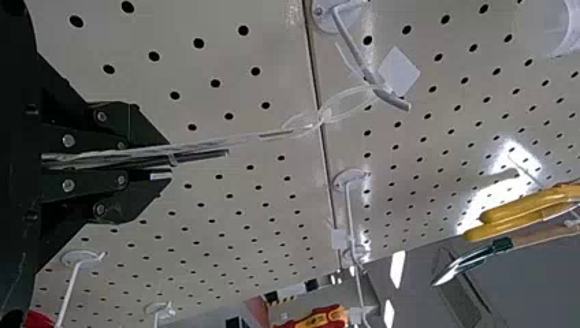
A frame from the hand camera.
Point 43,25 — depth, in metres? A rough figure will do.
0.16m
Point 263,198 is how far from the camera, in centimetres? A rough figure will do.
30cm
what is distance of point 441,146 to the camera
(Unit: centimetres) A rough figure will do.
31cm
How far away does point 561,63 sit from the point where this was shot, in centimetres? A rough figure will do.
26cm
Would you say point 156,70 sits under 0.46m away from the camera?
yes
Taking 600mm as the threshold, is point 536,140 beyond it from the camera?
no
